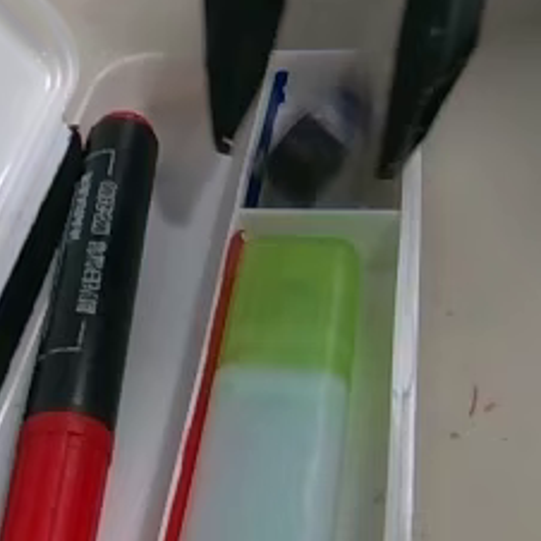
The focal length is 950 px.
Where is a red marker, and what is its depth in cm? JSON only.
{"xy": [77, 357], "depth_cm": 17.4}
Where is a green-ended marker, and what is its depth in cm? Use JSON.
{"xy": [276, 465], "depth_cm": 16.9}
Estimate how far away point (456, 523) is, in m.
0.160
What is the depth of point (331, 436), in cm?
17.2
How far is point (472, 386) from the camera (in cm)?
17.9
